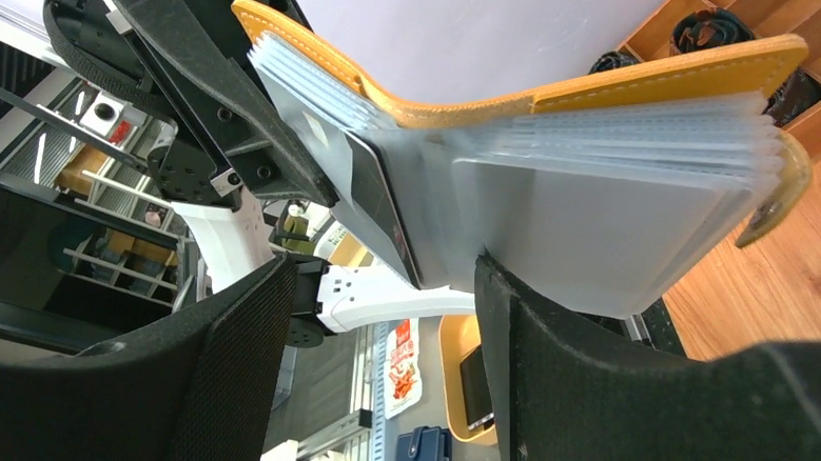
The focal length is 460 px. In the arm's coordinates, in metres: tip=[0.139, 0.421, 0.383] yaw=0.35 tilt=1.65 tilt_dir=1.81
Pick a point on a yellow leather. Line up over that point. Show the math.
Yellow leather: at (744, 66)
Where the gripper would land: (398, 271)
Gap right in the image ≈ 0.104 m
Gap up in the image ≈ -0.020 m, ignoring height (the point only appears above the landing spot because of the viewpoint)
Image right, in the arm's axes = (cos(yaw), sin(yaw)) = (cos(0.35), sin(0.35)) = (0.939, 0.343)
Image up, in the arm's axes = (-sin(yaw), cos(yaw)) = (-0.343, 0.939)
Move = gap right × image right + gap up × image up = 0.104 × (0.939, 0.343) + (-0.020) × (-0.343, 0.939) = (0.105, 0.017) m
Target = tip + move = (0.139, 0.421) + (0.105, 0.017) = (0.244, 0.438) m
Length of the move = √(0.105² + 0.017²) = 0.106 m
Lined up to begin with (within 0.02 m)? 0.106 ≥ 0.02, so no
